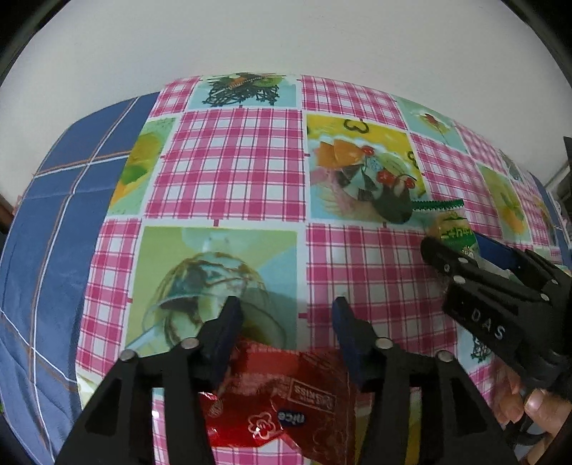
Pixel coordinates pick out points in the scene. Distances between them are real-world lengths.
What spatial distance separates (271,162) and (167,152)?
9.9 cm

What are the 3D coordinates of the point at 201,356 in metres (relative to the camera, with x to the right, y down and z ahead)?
(-0.031, 0.041, 0.070)

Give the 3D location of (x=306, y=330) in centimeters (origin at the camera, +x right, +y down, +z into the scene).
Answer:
(1.3, 5.0, 12.4)

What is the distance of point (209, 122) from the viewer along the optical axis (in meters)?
0.180

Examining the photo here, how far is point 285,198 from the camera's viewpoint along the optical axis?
156 mm

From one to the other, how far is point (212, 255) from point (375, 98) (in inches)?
10.27

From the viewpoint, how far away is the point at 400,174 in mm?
175

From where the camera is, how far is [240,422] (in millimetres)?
68

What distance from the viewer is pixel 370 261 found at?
0.144 metres

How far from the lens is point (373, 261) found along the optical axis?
14.4 cm

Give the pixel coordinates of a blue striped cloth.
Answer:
[53, 232]

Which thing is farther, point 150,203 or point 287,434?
point 150,203

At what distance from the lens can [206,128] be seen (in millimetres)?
177

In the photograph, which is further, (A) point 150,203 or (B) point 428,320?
(A) point 150,203

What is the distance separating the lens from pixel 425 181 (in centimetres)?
17.6

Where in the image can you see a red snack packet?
(279,404)

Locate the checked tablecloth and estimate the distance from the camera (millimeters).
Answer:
[232, 168], 162 millimeters

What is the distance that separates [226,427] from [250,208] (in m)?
0.134

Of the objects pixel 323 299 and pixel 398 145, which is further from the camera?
pixel 398 145

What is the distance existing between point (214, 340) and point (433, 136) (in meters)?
0.303
